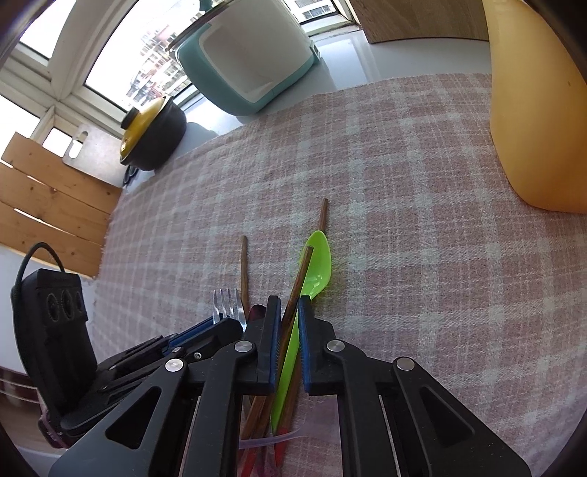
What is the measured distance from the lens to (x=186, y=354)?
0.12m

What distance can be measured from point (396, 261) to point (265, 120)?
0.709 ft

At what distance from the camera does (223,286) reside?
0.635 ft

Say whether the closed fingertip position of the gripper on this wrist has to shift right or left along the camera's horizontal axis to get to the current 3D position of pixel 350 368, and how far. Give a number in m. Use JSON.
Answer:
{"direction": "right", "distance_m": 0.019}

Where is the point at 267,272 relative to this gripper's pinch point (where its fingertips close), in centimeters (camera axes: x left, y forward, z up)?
(1.8, 4.6, 1.5)

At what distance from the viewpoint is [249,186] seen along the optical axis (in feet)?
0.70

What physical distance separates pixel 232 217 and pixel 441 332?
19.7cm

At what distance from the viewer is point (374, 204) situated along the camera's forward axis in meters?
0.15

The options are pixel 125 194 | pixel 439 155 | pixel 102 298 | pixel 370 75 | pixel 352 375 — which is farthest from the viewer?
pixel 125 194

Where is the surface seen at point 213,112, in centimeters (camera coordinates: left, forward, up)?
(13.4, 33.3, 23.1)

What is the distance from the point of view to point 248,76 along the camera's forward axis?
0.20 metres

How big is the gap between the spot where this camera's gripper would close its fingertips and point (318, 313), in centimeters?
2.6

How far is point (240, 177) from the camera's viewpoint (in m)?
0.23

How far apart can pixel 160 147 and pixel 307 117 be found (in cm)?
29.2

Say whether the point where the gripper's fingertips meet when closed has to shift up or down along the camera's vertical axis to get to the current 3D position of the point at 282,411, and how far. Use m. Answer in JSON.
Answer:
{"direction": "down", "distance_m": 0.082}

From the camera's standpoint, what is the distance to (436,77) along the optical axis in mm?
144

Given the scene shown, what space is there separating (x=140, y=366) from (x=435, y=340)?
7.89 inches

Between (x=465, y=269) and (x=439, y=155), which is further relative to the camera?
(x=439, y=155)

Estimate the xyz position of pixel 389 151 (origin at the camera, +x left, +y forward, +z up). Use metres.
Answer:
(-0.077, 0.152, 0.072)

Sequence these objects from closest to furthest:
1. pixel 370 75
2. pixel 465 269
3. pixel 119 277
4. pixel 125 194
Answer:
pixel 465 269 → pixel 370 75 → pixel 119 277 → pixel 125 194

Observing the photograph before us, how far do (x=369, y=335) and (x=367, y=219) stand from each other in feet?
0.25

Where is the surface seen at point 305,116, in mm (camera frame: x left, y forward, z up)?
(-17, 207, 132)

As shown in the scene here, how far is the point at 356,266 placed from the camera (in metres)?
0.14

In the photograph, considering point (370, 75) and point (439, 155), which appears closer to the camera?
point (439, 155)

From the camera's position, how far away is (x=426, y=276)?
11.7 centimetres

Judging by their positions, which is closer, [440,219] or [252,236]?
[440,219]

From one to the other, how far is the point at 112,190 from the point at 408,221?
69.7 cm
